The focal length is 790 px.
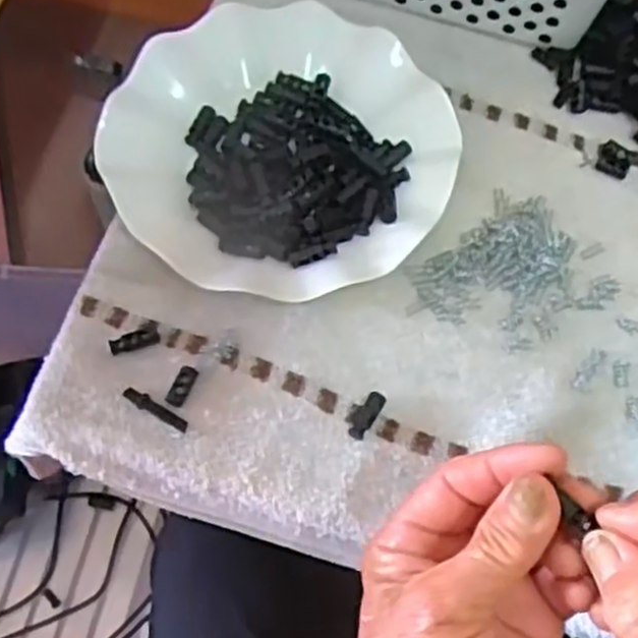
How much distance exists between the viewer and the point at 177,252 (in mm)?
407

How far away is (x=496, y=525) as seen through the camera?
273 millimetres

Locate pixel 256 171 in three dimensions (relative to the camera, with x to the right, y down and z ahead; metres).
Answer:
(-0.032, -0.076, 0.410)

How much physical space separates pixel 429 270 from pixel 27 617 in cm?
43.4

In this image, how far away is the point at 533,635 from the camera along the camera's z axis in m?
0.303

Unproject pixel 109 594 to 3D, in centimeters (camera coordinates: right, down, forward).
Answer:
(-16.6, 21.9, 62.7)

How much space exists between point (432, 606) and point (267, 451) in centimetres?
13.5

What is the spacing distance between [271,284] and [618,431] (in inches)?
7.44

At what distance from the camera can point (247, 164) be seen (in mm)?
416

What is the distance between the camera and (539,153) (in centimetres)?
46.1

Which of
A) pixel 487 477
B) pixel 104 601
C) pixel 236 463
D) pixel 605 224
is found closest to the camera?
pixel 487 477

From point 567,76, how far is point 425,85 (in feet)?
0.306

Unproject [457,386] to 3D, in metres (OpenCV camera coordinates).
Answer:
(0.070, 0.034, 0.402)

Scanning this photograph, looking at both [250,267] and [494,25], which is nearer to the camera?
[250,267]

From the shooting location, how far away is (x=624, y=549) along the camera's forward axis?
255mm

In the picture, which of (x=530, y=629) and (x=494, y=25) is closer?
(x=530, y=629)

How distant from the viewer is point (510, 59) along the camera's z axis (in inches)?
19.02

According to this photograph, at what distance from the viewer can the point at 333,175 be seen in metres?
0.419

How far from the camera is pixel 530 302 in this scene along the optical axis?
1.374 ft

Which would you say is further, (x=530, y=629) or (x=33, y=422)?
(x=33, y=422)

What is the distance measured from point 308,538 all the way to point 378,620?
0.116m

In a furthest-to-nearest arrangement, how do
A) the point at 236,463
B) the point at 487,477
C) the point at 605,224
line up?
the point at 605,224 > the point at 236,463 > the point at 487,477

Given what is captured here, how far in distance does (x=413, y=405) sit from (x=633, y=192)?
0.183 meters
